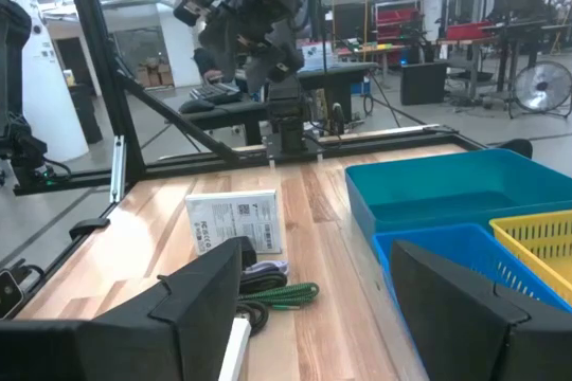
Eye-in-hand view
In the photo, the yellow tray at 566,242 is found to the right of the gripper.
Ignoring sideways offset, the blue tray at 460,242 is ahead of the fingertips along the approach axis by 8.8 in.
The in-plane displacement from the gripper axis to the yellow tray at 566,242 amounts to 11.4 in to the right and 4.8 in down.
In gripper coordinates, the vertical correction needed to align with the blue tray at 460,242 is 4.7 in down.
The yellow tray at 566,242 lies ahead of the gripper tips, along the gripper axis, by 9.0 in.
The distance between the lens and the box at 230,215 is 17.4 in.
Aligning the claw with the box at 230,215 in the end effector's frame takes 3.2 in to the left and 5.0 in down.
